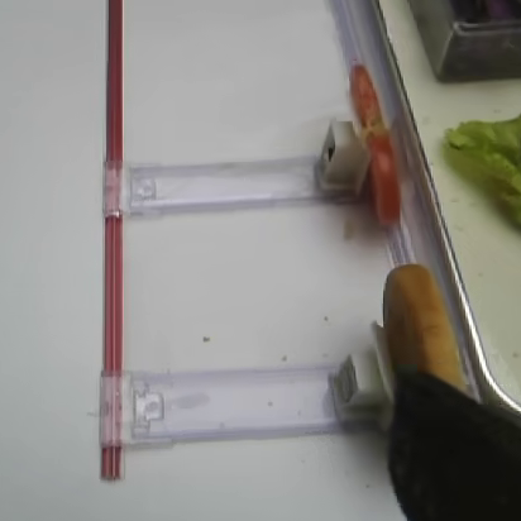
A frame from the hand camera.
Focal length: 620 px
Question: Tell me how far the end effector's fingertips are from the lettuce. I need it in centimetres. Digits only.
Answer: 31.4

